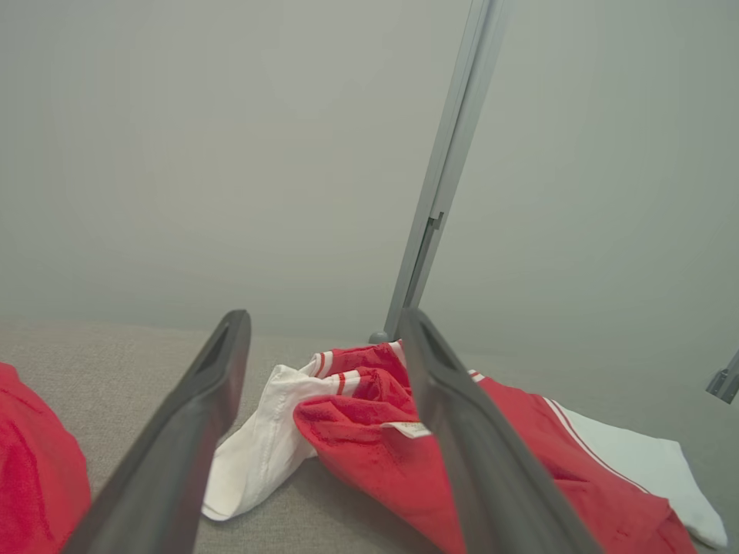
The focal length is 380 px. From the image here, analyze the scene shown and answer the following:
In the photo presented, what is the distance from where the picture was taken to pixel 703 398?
0.549m

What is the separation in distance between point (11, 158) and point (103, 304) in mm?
262

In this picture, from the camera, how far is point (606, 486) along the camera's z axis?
0.257 metres

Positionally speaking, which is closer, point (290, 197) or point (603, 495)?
point (603, 495)

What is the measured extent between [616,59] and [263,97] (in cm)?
61.3

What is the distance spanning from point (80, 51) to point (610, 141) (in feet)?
2.937

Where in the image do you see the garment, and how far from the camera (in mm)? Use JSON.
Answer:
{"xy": [379, 430], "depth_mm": 222}

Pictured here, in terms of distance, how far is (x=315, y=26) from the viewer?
56.1cm

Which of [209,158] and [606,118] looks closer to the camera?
[209,158]

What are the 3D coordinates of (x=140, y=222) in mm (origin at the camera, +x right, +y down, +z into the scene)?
(-376, -90, 589)

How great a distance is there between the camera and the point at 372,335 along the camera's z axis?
776 millimetres

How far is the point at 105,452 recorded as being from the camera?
0.226m

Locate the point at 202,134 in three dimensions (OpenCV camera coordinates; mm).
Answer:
(-259, -222, 570)

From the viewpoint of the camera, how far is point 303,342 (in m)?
0.441

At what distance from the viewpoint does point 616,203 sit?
2.652ft

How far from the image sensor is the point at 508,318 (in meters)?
0.860

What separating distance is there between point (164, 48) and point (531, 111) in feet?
1.983

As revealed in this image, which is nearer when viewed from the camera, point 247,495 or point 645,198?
point 247,495
